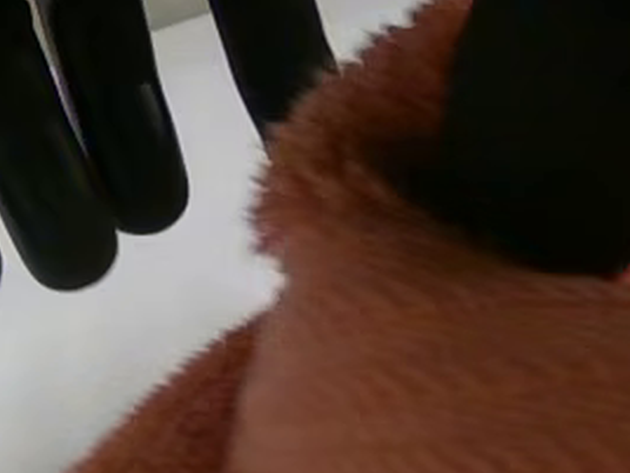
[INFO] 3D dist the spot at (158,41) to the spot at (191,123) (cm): 22.0
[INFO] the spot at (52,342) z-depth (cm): 28.4
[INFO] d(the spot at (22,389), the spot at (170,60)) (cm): 39.1
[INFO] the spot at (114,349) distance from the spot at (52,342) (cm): 2.6
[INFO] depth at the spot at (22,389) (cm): 26.1
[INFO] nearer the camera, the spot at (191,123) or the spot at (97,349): spot at (97,349)
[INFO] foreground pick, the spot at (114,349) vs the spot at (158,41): spot at (114,349)
